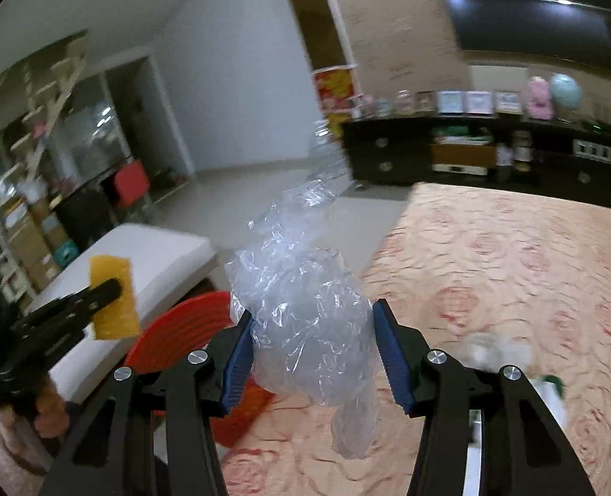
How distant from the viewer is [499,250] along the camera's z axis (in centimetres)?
34.8

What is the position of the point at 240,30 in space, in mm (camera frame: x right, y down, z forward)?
(-615, -1956, 1749)

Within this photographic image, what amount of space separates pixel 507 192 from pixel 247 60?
93.59 inches

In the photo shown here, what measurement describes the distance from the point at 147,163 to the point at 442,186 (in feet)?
16.33

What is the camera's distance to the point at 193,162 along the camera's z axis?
3437 millimetres

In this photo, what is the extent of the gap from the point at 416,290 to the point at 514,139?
1.30 m

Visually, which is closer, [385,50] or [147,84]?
[385,50]

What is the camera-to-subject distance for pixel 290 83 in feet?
6.15

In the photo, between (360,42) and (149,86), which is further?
(149,86)

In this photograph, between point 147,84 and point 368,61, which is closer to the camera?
point 368,61

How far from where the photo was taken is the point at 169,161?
12.174ft

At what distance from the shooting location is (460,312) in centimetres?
29.1

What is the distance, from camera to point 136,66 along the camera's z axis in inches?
104.27

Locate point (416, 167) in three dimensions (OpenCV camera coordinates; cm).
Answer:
(59.5, -43.5, 130.3)

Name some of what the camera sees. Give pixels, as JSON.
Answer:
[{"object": "crumpled clear plastic bag", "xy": [307, 317]}]

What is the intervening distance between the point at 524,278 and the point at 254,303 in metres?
0.39

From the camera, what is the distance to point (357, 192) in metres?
1.60

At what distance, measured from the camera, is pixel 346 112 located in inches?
68.98
